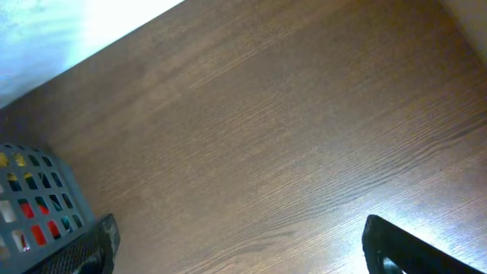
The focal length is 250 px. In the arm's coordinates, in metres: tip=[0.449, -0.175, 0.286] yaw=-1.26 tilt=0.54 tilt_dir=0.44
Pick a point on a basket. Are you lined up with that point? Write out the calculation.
Basket: at (46, 217)
Going straight down, the gripper lands at: (256, 178)
Error right in the image ≈ -0.275 m
Error up in the image ≈ -0.048 m
Image right, in the arm's axes = (cos(yaw), sin(yaw)) = (cos(-1.26), sin(-1.26)) = (0.306, -0.952)
Image up, in the arm's axes = (-sin(yaw), cos(yaw)) = (0.952, 0.306)
Move = error right × image right + error up × image up = -0.275 × (0.306, -0.952) + (-0.048) × (0.952, 0.306) = (-0.130, 0.247) m
Target = tip + move = (0.449, -0.175) + (-0.130, 0.247) = (0.319, 0.072) m
Distance to move = √((-0.130)² + 0.247²) = 0.279 m
Lined up (within 0.02 m)? 0.279 ≥ 0.02, so no
